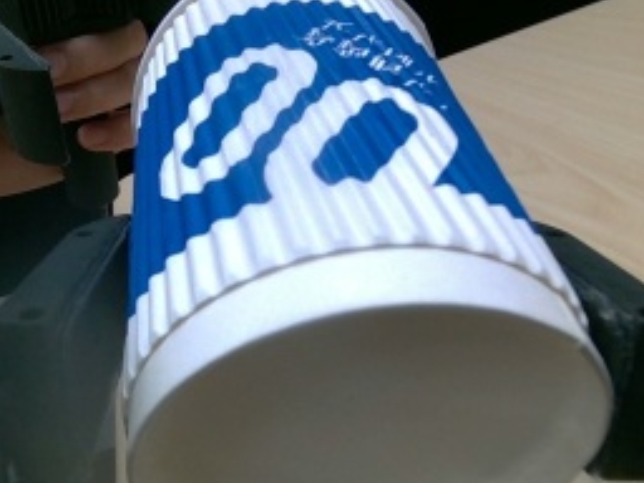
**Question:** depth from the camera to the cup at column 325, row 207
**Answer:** approximately 5.3cm

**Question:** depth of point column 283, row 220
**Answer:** approximately 5.3cm

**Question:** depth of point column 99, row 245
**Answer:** approximately 7.2cm

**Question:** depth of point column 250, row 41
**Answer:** approximately 7.7cm

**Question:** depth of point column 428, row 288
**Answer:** approximately 4.8cm

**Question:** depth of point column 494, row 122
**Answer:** approximately 38.8cm

